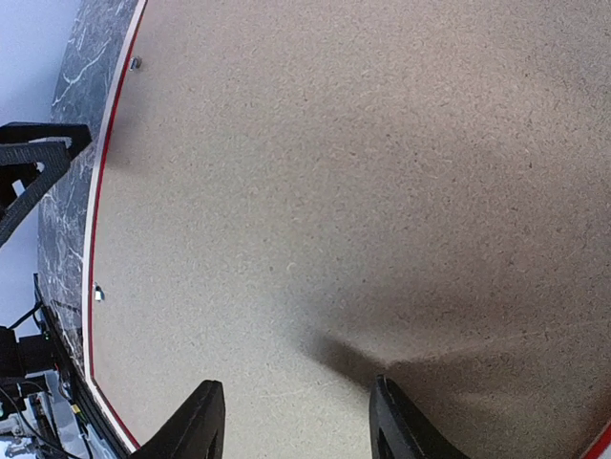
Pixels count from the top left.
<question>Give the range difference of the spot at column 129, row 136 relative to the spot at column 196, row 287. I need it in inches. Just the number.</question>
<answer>1.9</answer>
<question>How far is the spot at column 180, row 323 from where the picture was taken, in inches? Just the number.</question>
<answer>6.4</answer>
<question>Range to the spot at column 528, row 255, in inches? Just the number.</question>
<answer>2.9</answer>
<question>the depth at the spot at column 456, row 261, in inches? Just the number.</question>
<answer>3.4</answer>
